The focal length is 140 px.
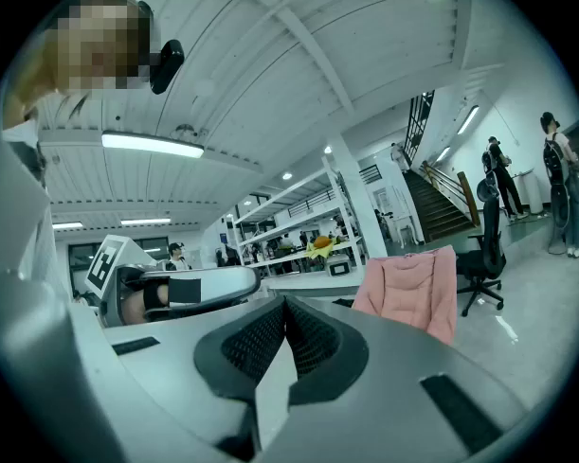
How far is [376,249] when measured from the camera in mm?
1617

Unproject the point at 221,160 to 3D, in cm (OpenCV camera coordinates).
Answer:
(-110.6, -115.2, 204.9)

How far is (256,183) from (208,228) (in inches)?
121.11

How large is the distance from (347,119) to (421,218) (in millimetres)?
2727

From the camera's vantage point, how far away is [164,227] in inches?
150.56

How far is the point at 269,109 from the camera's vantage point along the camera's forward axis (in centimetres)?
150.5

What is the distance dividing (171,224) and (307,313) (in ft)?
18.140

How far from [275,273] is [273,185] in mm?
2594

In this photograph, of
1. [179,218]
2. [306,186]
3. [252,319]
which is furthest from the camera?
[179,218]

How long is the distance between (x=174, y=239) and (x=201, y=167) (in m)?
3.319

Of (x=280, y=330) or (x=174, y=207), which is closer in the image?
(x=280, y=330)

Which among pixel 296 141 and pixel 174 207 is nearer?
pixel 296 141

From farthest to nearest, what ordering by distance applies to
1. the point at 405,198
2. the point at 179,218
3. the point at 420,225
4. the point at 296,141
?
1. the point at 179,218
2. the point at 405,198
3. the point at 420,225
4. the point at 296,141

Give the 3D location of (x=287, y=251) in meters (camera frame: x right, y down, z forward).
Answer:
(-0.031, 0.334, 2.383)

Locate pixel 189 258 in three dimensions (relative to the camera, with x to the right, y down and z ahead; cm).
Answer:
(-336.3, 94.4, 424.1)

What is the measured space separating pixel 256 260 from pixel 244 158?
191.9 cm

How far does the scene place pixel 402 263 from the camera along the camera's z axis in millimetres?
823

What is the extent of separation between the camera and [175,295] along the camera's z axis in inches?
3.56

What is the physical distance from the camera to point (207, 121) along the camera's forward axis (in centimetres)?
137.0

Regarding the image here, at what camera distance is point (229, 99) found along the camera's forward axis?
1.196 meters

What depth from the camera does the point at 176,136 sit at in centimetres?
128.4

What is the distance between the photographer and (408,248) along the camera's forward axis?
2.819 meters

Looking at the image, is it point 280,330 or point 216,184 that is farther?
point 216,184
